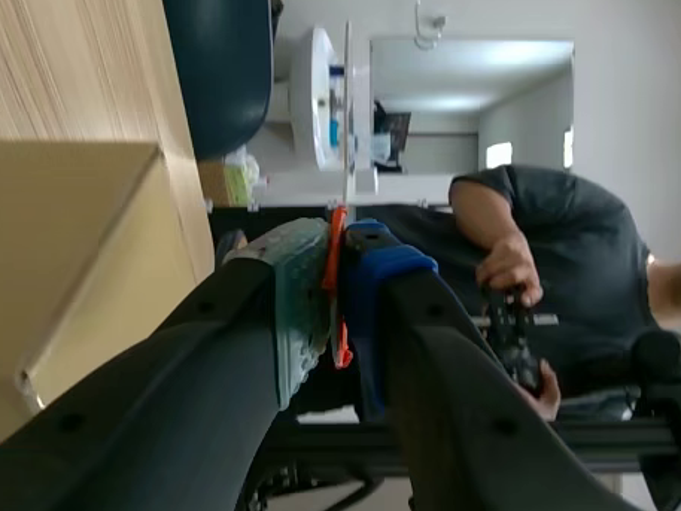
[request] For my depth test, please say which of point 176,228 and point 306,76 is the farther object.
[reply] Point 306,76.
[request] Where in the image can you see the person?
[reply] 578,261
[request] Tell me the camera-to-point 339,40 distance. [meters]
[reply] Approx. 2.53 metres.
